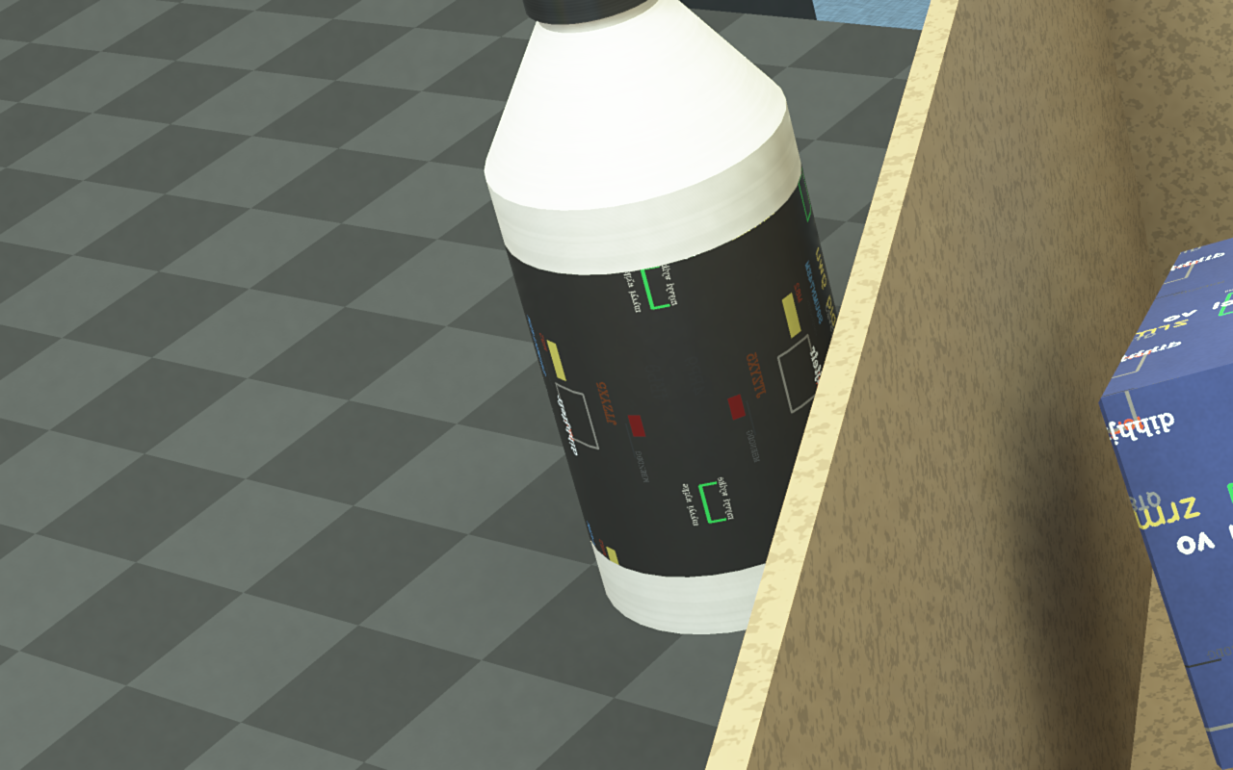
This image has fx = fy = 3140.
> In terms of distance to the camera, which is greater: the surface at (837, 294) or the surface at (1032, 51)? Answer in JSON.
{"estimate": "surface at (837, 294)"}
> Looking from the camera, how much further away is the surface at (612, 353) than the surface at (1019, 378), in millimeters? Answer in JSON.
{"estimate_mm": 120}
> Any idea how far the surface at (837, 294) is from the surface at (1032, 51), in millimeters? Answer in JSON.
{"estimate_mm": 230}
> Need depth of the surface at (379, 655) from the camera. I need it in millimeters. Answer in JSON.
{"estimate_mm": 697}
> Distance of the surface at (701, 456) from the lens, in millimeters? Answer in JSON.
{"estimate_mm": 650}
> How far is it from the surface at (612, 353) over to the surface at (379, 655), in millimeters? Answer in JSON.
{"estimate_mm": 101}
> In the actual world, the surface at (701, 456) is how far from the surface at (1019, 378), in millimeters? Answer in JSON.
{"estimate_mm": 139}
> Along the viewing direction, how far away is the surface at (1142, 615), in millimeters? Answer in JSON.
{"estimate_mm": 629}
